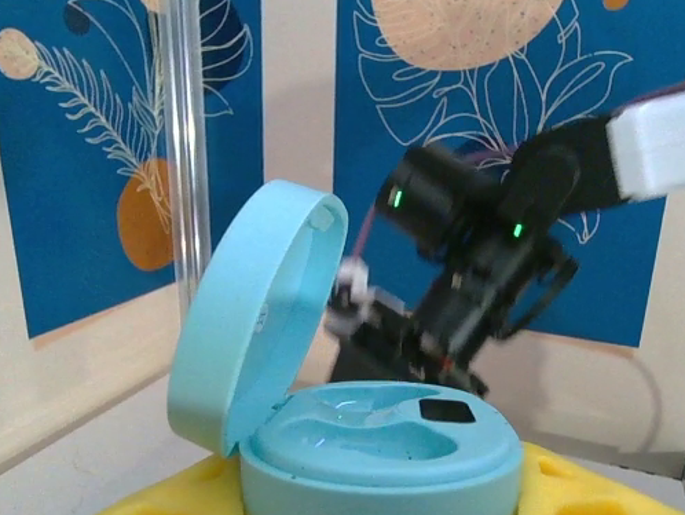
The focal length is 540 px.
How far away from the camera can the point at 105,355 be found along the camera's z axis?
29.39 inches

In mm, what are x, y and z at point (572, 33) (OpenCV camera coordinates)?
(261, -253, 603)

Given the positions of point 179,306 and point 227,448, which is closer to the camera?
point 227,448

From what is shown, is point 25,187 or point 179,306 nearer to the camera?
point 25,187

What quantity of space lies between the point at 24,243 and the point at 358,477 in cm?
66.8

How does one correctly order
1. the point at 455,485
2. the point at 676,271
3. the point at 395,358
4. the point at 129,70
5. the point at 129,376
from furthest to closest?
1. the point at 129,376
2. the point at 129,70
3. the point at 676,271
4. the point at 395,358
5. the point at 455,485

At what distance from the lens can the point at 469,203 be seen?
1.224 ft

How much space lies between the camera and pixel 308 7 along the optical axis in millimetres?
723

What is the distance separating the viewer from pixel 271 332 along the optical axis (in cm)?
10.4

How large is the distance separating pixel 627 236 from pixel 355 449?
64.3 cm

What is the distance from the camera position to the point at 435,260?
1.295ft

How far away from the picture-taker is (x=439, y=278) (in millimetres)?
376

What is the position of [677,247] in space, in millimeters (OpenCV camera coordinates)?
(387, -12, 599)

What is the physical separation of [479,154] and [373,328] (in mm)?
388

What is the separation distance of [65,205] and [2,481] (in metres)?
0.31

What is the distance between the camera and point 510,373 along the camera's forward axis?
71.2cm

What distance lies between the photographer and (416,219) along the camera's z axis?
386 mm

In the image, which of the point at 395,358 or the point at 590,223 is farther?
the point at 590,223

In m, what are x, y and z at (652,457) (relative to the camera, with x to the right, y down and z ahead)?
(0.398, 0.257, 0.657)

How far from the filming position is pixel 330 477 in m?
0.06

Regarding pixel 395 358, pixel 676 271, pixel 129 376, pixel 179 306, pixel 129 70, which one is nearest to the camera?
pixel 395 358

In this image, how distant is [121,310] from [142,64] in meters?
0.34

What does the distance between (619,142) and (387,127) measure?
430 mm
